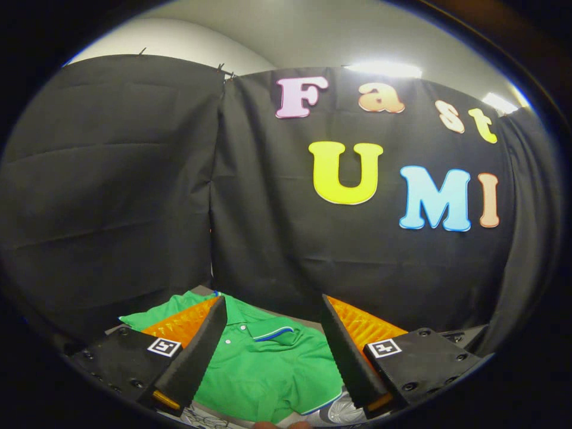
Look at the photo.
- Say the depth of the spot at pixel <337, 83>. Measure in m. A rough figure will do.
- 0.78 m
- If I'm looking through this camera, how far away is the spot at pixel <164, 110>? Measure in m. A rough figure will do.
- 0.62 m
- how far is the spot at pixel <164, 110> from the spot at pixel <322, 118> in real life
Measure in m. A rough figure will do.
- 0.73 m
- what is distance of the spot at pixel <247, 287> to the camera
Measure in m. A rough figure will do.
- 0.90 m
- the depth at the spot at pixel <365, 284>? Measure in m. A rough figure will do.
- 0.78 m
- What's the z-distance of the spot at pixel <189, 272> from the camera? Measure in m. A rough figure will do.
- 0.78 m
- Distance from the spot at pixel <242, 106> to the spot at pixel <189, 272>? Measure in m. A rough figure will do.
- 0.97 m
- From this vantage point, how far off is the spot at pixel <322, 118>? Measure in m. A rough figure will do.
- 0.82 m
